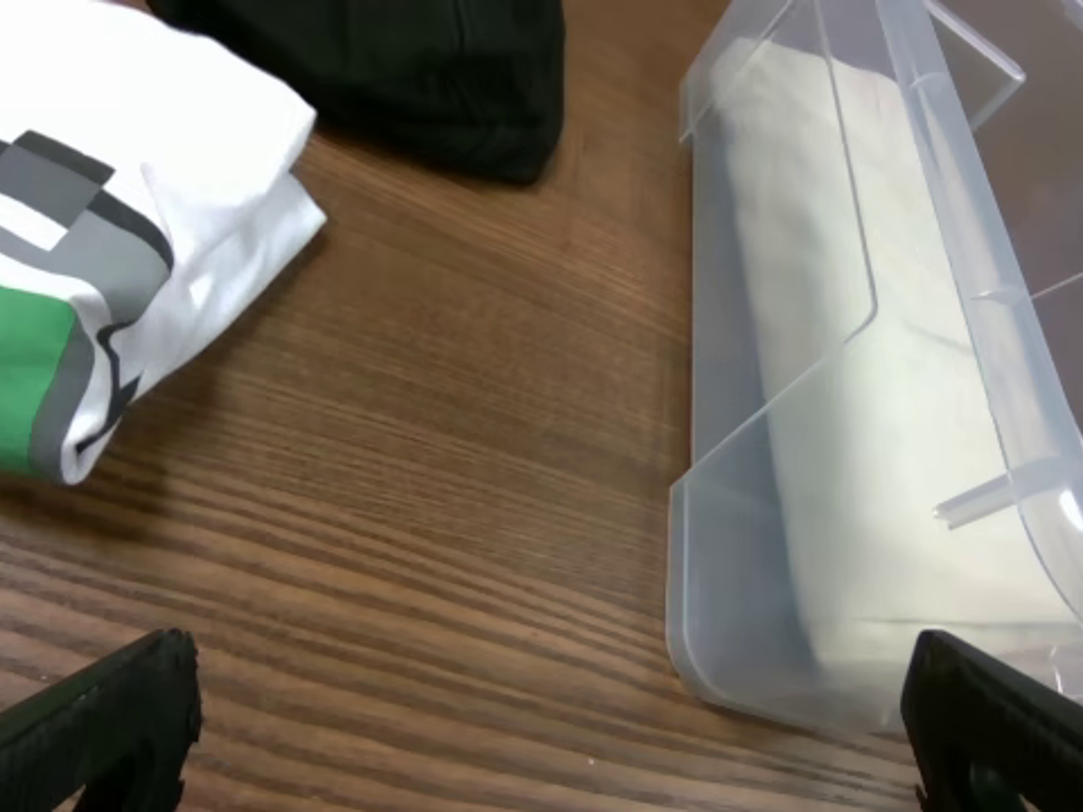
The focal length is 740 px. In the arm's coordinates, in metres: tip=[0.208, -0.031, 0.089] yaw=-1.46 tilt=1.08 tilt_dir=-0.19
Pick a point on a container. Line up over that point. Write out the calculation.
Container: pixel (984, 409)
Spot straight below the gripper: (338, 750)
Error right in the picture ≈ 0.084 m
Error up in the picture ≈ 0.053 m
Picture right, in the arm's axes = (cos(yaw), sin(yaw)) = (cos(-1.46), sin(-1.46)) = (0.111, -0.994)
Picture up, in the arm's axes = (-sin(yaw), cos(yaw)) = (0.994, 0.111)
Move = error right · picture right + error up · picture up = 0.084 · (0.111, -0.994) + 0.053 · (0.994, 0.111) = (0.062, -0.078) m
Goal = tip + move = (0.208, -0.031) + (0.062, -0.078) = (0.270, -0.109) m
Distance to move = √(0.062² + (-0.078)²) = 0.100 m
Lined up already (within 0.02 m)? 0.100 ≥ 0.02, so no
